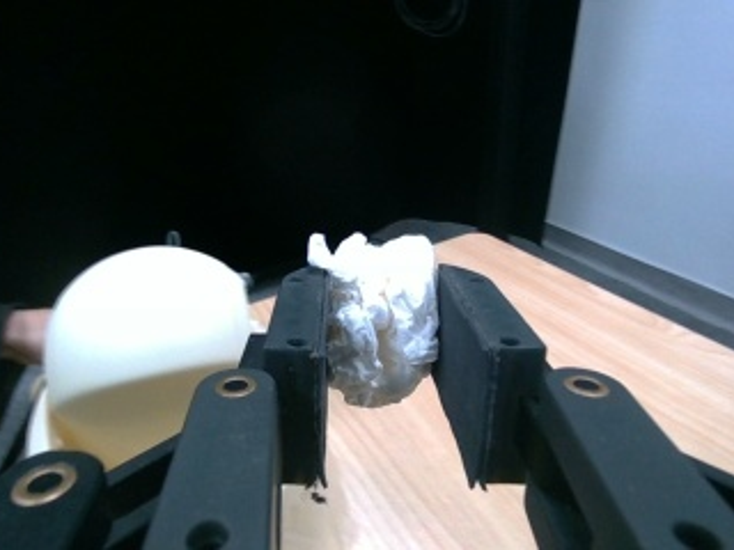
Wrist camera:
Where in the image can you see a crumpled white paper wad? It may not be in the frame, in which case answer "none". (x=377, y=315)
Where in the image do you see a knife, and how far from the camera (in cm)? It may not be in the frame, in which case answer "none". none
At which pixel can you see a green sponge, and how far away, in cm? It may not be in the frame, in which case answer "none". none
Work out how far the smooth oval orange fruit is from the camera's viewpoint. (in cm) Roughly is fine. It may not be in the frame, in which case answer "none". none
